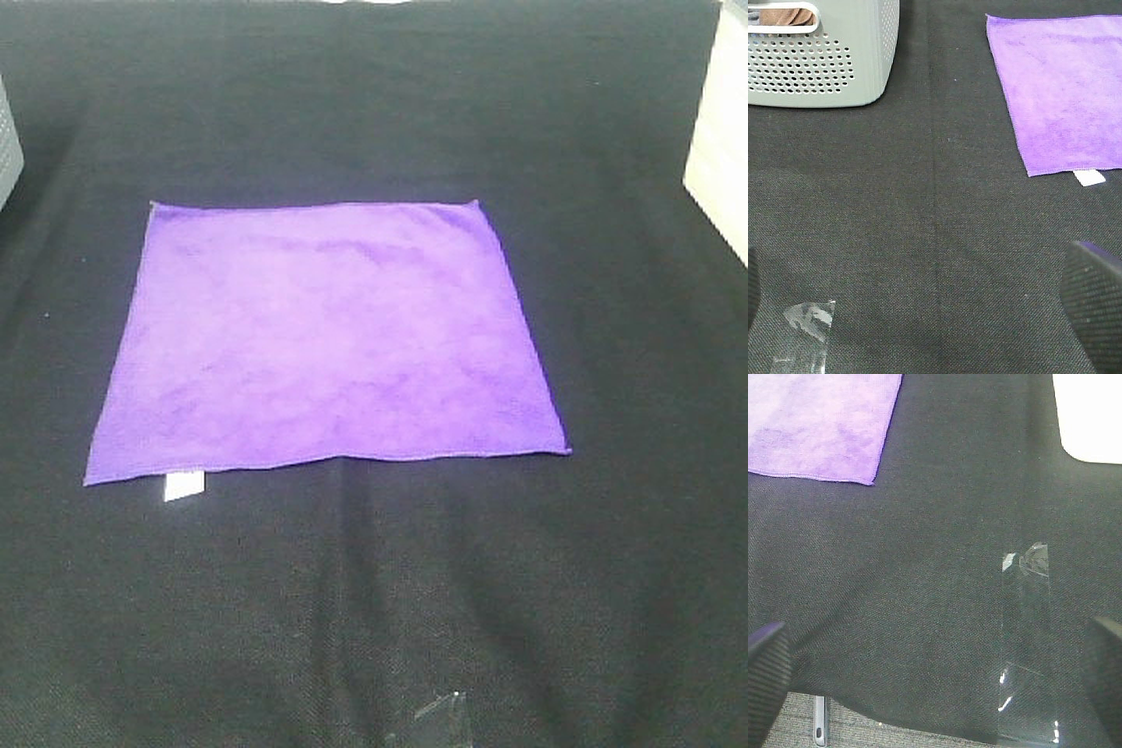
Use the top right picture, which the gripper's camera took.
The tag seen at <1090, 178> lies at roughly 0.405 meters from the camera.
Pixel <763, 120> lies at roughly 0.432 meters from the camera.
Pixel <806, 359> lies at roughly 0.290 meters from the camera.
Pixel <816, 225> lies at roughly 0.356 meters from the camera.
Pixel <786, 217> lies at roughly 0.360 meters from the camera.
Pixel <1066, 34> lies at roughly 0.541 meters from the camera.
